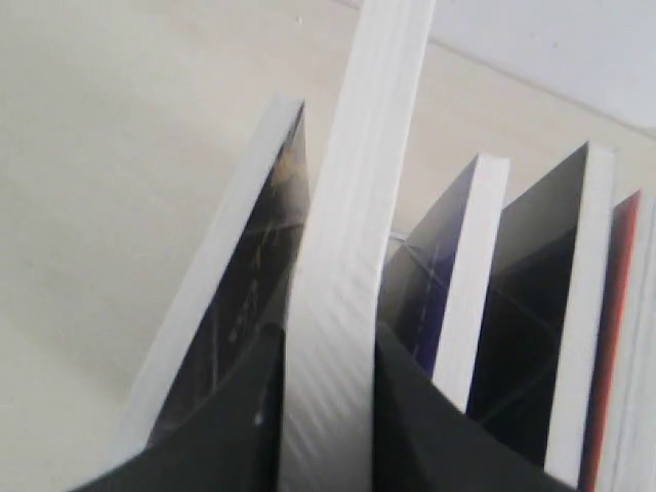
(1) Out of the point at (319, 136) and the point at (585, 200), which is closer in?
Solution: the point at (585, 200)
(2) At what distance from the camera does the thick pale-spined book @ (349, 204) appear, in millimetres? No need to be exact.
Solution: Close to 98 millimetres.
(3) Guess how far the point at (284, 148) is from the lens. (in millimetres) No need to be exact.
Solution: 184 millimetres.
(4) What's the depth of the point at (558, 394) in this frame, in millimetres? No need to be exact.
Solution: Around 151 millimetres.
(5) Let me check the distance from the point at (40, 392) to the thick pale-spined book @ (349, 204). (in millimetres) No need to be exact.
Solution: roughly 334 millimetres
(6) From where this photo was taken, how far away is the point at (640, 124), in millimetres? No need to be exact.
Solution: It's about 430 millimetres away.
